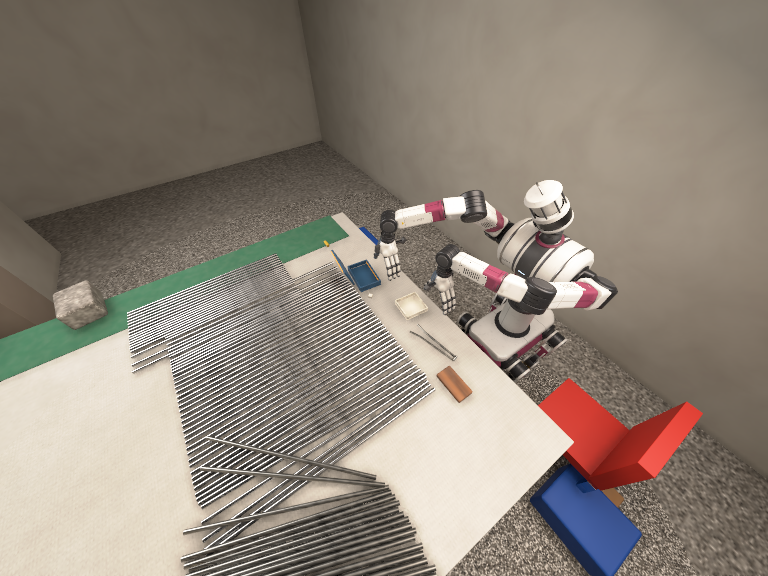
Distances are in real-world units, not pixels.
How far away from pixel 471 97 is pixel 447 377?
6.700 feet

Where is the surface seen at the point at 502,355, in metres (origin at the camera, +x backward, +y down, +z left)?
(-1.547, 0.363, -0.638)

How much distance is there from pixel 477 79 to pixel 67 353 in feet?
9.589

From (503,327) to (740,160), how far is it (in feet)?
3.927

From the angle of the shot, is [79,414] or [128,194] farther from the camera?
[128,194]

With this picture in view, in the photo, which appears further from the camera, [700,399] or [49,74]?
[49,74]

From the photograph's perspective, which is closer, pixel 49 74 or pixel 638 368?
pixel 638 368

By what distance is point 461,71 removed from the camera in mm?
2114

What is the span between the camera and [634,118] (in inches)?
56.35

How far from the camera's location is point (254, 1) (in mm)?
3367

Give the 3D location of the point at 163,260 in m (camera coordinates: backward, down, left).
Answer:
(-2.922, -0.280, 2.242)

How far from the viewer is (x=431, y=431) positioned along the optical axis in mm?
1152

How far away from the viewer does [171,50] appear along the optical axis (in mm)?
3241

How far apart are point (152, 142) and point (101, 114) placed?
0.485m

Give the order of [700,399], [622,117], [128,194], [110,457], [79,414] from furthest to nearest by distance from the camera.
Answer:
[128,194] > [700,399] > [622,117] > [79,414] > [110,457]

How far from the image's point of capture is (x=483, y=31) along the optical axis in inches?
73.23

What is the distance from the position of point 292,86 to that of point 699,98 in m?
4.429

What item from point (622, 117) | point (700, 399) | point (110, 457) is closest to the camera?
point (110, 457)

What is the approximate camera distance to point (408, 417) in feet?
3.901

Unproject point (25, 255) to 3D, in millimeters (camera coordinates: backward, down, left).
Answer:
(-2516, -284, 3138)

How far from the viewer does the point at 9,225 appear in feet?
8.233

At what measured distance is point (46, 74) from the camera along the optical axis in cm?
287.2

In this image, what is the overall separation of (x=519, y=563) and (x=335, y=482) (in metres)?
1.140
